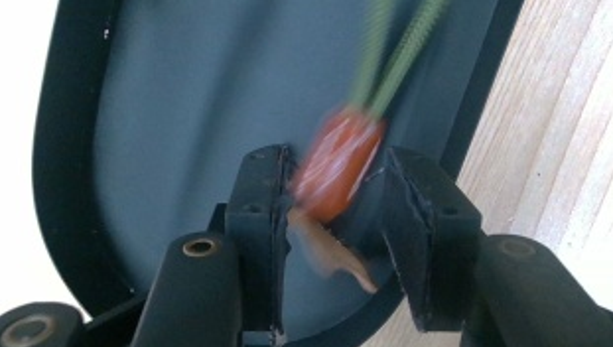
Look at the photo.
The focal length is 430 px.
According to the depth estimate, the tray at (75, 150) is 180 mm from the camera.
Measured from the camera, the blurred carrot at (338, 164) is 162 mm away.
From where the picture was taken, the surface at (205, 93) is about 181 mm away.
